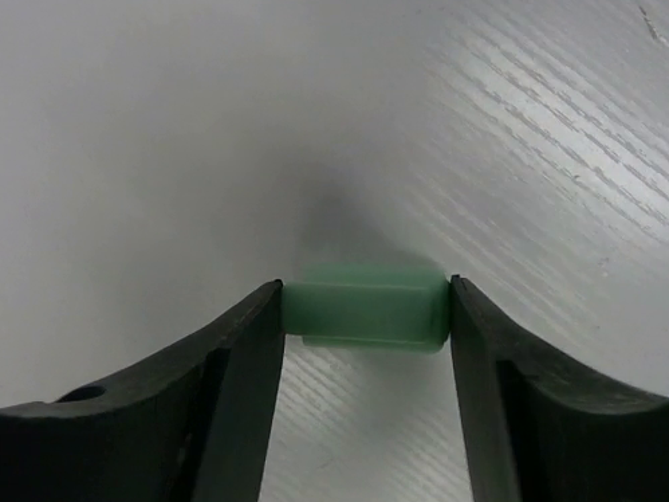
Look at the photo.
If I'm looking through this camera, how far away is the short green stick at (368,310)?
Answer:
13.0 cm
